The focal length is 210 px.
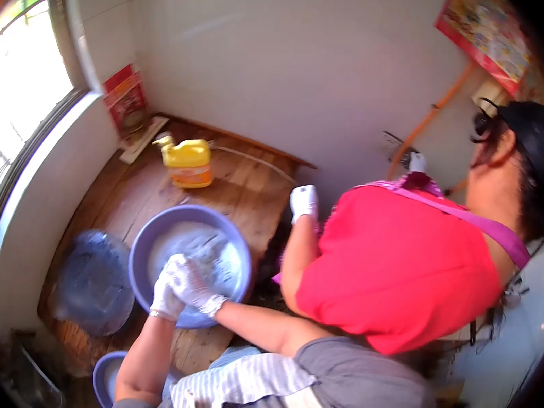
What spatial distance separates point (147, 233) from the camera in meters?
0.53

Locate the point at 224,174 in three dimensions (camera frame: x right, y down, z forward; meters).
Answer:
(-0.189, -0.116, 0.814)

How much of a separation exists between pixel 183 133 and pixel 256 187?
1.493ft

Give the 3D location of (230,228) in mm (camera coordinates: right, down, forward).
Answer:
(-122, 72, 598)

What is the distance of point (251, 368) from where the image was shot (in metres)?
0.22

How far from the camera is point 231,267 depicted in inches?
24.47

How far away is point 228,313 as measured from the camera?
383 millimetres

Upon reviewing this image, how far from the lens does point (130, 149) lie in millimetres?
792

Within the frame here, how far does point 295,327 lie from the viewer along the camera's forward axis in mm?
320

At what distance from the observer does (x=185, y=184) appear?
72.1 cm

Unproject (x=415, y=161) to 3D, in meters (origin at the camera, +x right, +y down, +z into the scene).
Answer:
(0.505, -0.149, 0.597)

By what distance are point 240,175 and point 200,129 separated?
0.33 meters

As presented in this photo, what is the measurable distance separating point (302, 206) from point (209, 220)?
293 millimetres

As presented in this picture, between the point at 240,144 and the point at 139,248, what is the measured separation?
60.3 cm

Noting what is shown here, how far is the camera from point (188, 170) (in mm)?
645

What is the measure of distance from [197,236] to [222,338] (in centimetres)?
33.8

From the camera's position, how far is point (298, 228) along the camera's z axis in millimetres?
461
